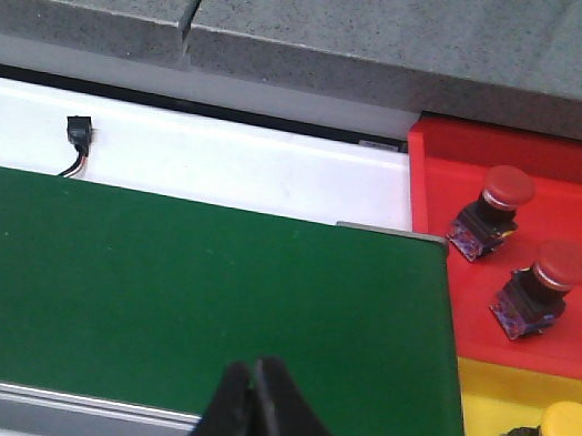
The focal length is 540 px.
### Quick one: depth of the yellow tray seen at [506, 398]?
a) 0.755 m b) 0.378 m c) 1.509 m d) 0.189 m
b

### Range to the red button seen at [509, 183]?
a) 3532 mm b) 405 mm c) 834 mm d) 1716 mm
b

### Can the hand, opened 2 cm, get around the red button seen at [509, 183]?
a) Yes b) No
b

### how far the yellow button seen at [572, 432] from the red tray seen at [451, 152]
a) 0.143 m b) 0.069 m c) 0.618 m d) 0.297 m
d

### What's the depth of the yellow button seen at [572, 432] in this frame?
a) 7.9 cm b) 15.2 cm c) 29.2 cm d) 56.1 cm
c

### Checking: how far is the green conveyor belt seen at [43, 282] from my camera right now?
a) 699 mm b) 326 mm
b

